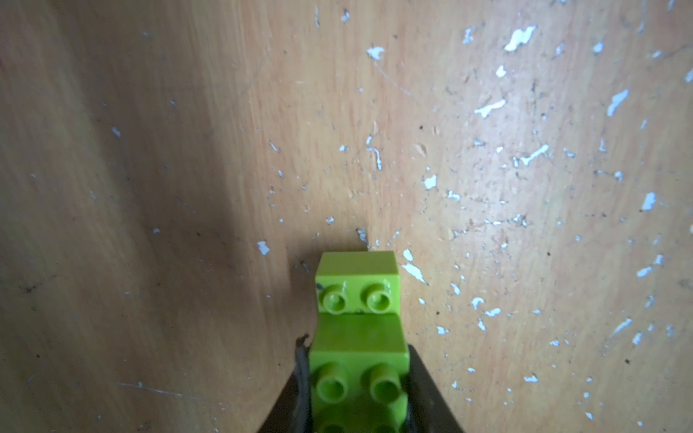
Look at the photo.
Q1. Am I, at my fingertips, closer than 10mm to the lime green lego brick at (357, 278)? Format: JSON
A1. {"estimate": false}

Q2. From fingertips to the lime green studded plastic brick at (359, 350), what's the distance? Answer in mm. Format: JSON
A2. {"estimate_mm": 29}

